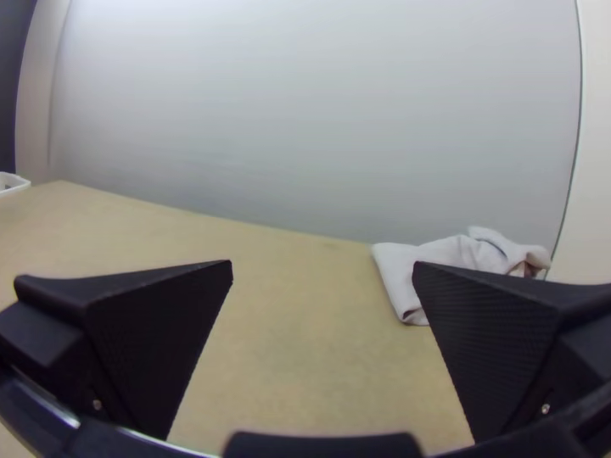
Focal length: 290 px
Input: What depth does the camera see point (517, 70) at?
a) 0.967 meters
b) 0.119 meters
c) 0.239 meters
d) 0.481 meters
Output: d) 0.481 meters
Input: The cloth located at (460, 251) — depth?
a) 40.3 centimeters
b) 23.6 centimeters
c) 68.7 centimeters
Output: a) 40.3 centimeters
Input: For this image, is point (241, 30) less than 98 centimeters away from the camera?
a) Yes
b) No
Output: a) Yes
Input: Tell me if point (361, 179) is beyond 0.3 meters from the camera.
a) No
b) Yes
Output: b) Yes
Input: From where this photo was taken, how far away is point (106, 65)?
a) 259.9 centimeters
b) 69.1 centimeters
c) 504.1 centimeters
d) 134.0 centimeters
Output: b) 69.1 centimeters
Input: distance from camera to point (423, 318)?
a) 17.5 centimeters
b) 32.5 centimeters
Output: b) 32.5 centimeters
